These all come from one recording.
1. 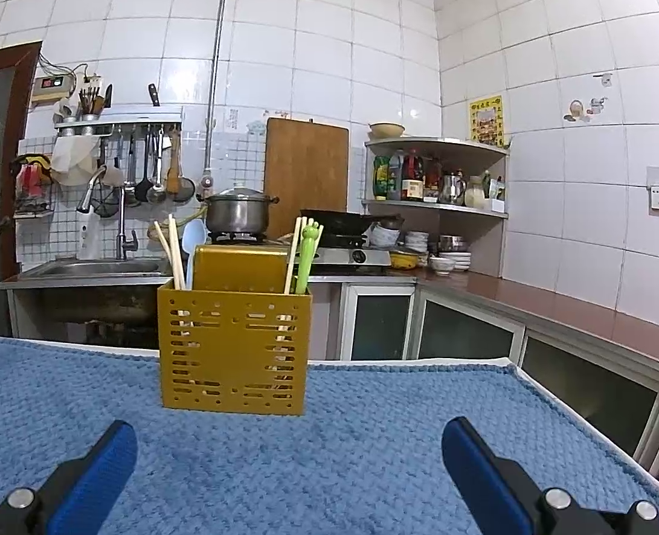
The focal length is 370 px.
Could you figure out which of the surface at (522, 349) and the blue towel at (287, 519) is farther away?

the surface at (522, 349)

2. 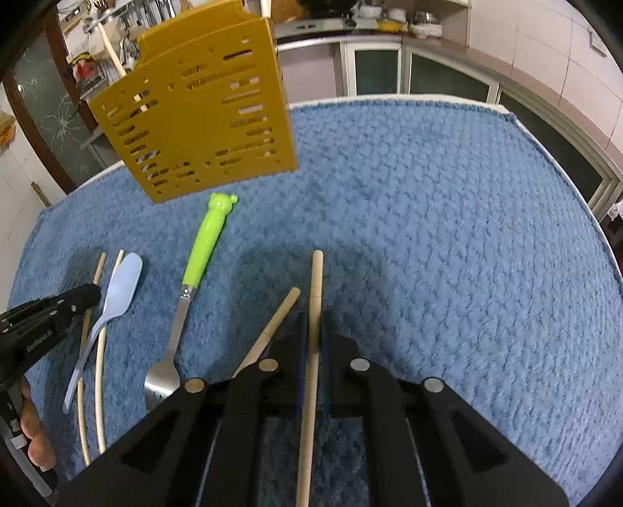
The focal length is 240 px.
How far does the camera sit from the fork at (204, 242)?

0.15 m

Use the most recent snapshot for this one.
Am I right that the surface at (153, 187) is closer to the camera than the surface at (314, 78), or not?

yes

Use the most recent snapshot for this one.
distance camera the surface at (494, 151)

0.19 m

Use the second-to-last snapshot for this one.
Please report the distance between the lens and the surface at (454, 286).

1.31 m

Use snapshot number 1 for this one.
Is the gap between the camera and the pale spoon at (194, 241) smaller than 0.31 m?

no

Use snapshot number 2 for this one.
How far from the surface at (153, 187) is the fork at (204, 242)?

0.10 m

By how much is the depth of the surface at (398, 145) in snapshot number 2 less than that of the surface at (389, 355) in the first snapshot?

1.27 m

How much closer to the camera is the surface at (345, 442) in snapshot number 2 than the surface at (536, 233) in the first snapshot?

1.44 m

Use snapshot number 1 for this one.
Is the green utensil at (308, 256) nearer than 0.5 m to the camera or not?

yes

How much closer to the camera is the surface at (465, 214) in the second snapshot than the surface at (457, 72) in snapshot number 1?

1.79 m

